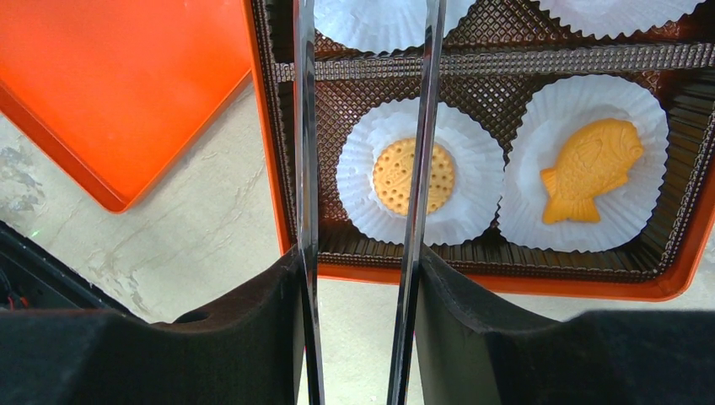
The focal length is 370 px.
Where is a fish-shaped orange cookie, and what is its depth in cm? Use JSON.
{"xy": [602, 151], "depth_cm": 18.3}
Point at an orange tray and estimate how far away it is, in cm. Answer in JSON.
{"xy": [125, 72], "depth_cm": 23.7}
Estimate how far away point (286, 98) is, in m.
0.18
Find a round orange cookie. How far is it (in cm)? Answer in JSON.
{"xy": [390, 172], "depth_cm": 21.6}
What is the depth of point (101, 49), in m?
0.23
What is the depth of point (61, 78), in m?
0.25
